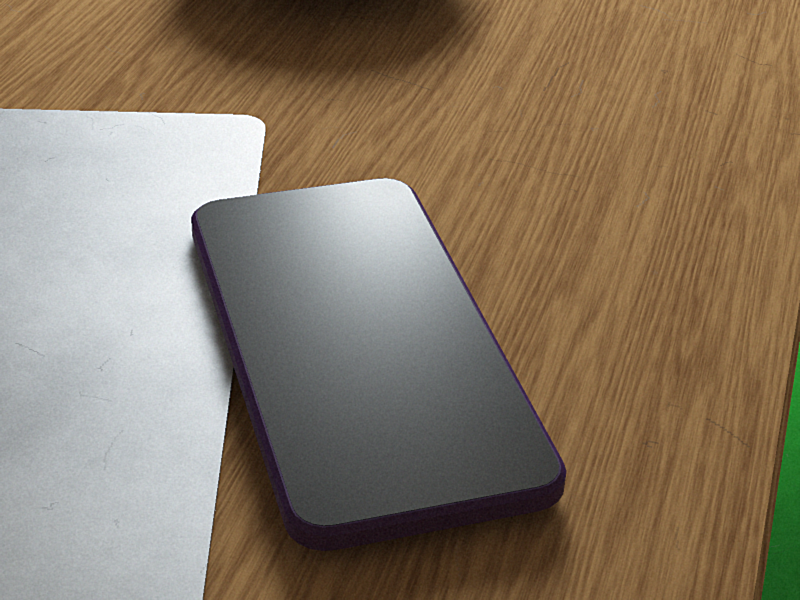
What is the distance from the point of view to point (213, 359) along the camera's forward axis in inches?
16.56

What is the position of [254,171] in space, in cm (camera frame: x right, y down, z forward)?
(-4.9, -4.3, 50.0)

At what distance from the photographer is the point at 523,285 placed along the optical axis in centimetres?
45.8

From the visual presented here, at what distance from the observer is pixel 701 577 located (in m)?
0.364

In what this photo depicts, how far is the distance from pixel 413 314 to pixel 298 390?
4.6cm

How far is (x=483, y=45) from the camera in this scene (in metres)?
0.585

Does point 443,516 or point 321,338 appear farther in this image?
point 321,338

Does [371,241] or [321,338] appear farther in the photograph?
[371,241]

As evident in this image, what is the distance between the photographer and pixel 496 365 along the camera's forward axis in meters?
0.409

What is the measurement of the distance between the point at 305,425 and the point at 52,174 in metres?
0.159

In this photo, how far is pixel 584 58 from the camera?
57.9 centimetres

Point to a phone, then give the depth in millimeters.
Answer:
(369,367), 407 millimeters

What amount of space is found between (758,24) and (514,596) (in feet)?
1.088

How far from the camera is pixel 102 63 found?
563mm

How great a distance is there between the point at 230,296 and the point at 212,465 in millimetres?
62

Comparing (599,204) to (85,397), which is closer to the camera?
(85,397)

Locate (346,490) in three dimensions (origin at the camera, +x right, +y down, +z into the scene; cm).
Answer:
(-1.3, 4.7, 36.9)

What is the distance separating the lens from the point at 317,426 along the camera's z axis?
38.7 cm
